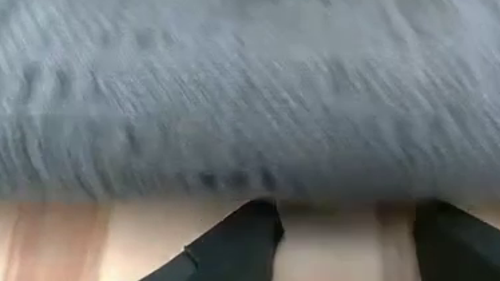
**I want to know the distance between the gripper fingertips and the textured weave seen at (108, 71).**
0.065 m.

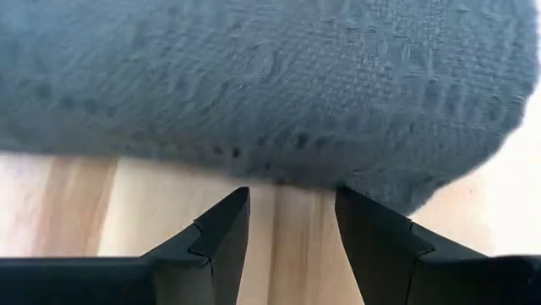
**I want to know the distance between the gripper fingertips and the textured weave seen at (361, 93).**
0.052 m.

